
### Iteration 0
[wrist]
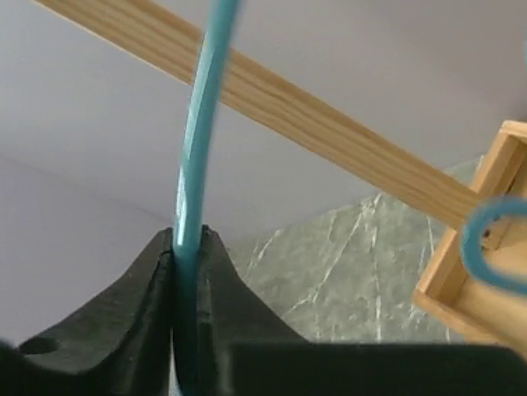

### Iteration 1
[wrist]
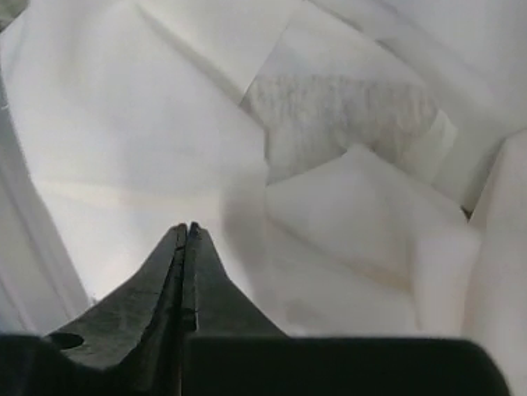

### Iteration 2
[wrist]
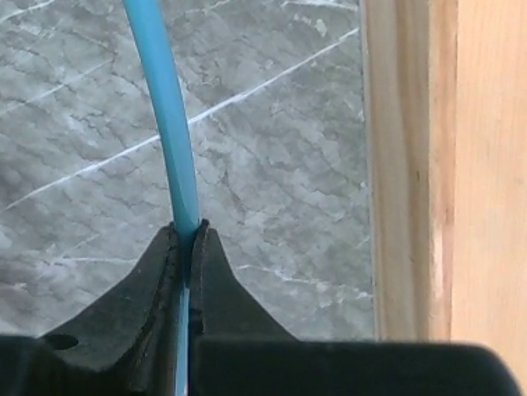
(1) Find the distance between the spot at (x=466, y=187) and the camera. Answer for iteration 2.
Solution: about 14.5 in
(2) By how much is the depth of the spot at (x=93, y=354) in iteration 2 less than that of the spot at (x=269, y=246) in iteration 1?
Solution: 5.2 in
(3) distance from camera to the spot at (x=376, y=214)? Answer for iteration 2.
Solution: about 13.3 in
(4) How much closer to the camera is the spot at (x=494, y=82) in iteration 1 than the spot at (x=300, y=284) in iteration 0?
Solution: 31.3 in
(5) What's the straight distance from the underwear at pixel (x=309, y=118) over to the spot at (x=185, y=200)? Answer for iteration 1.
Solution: about 1.8 in
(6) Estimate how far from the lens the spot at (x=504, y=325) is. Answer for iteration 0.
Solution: about 24.1 in
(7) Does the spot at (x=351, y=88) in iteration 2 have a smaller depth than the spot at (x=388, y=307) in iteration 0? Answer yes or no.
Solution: yes
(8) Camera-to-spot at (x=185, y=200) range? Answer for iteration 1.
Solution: about 6.7 in
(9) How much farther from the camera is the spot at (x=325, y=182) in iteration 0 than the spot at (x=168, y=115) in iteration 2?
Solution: 30.3 in
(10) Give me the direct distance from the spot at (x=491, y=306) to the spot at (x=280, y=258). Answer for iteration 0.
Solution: about 17.9 in
